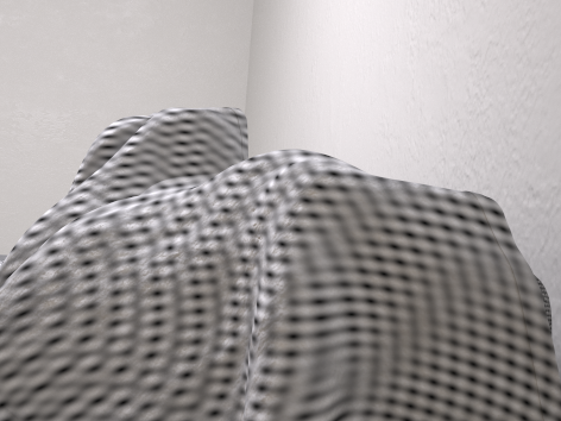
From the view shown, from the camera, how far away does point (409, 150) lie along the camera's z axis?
177 cm

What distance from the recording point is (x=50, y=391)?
0.83 metres

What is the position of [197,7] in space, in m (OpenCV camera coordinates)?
(-0.55, -1.36, 6.99)

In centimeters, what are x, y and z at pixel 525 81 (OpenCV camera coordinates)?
(27, -14, 119)

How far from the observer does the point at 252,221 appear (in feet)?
2.70

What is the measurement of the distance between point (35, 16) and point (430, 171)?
5730mm

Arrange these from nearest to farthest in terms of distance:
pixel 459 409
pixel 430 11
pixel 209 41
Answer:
pixel 459 409, pixel 430 11, pixel 209 41

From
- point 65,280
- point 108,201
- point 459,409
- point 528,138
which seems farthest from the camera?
point 528,138

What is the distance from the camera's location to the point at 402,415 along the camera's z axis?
0.79 m

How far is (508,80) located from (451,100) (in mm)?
263

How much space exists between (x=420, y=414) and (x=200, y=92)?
630 centimetres

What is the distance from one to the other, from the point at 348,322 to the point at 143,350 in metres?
0.16

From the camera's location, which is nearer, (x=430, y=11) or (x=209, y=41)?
(x=430, y=11)

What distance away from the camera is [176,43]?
6975 mm

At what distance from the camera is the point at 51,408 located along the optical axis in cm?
83

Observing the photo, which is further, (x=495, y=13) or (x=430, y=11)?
(x=430, y=11)

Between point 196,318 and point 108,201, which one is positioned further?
point 108,201

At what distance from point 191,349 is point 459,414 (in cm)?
20

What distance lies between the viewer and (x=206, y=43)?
23.0 ft

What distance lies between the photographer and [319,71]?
310 centimetres

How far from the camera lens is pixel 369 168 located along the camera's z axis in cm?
214

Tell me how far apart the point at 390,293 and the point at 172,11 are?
639 centimetres

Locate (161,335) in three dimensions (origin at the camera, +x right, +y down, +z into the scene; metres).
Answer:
(-0.09, 0.10, 0.82)
